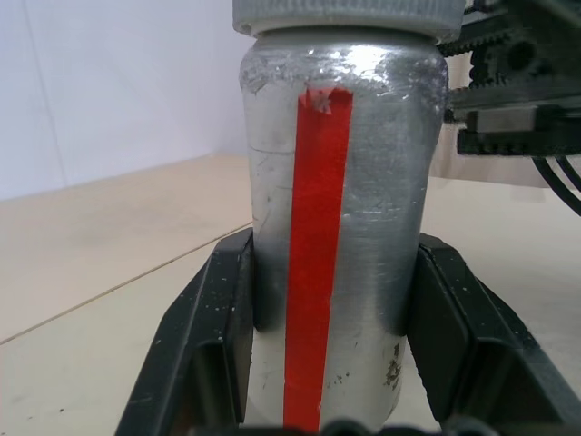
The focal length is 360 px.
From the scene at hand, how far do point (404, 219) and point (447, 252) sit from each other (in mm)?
16

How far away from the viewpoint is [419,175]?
0.070m

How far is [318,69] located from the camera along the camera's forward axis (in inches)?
2.38

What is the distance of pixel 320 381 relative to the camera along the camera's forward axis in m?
0.083

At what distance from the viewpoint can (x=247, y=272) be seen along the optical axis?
80 millimetres

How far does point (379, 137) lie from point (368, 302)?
35 millimetres

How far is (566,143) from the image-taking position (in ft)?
0.261

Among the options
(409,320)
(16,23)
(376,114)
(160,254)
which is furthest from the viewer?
(16,23)

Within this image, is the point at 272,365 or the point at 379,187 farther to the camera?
the point at 272,365

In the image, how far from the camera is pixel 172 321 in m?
0.064

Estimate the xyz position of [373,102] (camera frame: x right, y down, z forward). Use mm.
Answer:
(14, -20, 61)

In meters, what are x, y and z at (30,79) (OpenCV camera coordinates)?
(-0.410, -0.221, 0.548)

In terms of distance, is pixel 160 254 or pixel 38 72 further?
pixel 38 72

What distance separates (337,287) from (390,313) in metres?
0.017

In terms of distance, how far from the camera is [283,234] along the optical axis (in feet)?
0.241

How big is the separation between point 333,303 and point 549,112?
6.6 centimetres

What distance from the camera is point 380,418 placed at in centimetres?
9.4

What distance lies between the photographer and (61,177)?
1.991 feet

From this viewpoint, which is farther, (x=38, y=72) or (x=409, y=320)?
(x=38, y=72)

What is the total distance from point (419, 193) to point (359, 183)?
15 millimetres

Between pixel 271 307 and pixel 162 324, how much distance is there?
1.10 inches

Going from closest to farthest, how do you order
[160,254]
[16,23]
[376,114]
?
[376,114] → [160,254] → [16,23]

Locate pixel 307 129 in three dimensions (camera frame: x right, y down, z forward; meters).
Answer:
(0.003, -0.016, 0.063)
